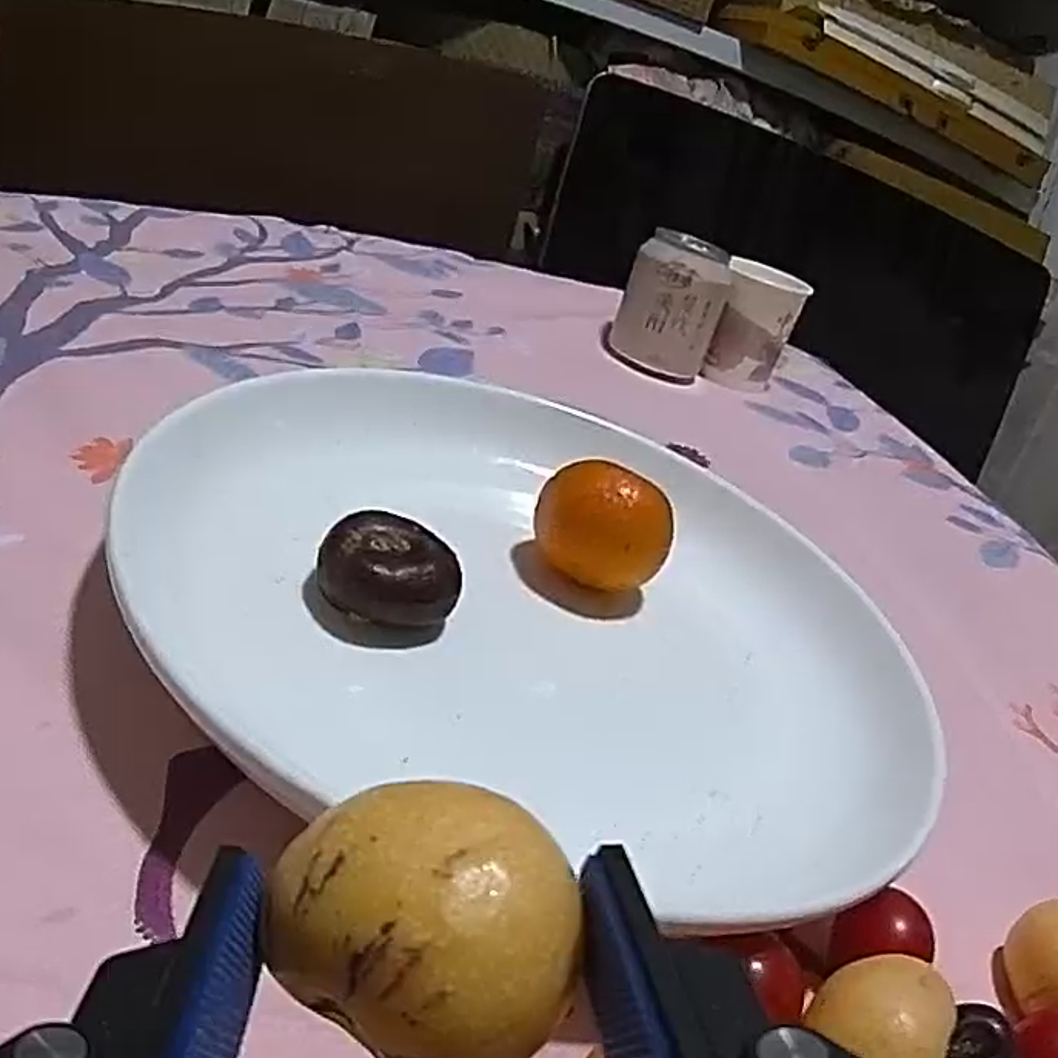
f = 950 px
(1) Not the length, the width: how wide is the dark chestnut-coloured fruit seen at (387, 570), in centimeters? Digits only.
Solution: 4.2
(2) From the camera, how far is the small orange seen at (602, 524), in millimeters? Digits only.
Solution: 296
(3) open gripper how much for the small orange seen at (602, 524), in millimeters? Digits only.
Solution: 46
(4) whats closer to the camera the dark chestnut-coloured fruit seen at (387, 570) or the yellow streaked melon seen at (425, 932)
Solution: yellow streaked melon
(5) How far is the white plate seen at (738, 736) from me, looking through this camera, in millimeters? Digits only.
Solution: 278
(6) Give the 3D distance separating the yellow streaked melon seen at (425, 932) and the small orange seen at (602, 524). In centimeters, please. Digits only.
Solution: 21.4
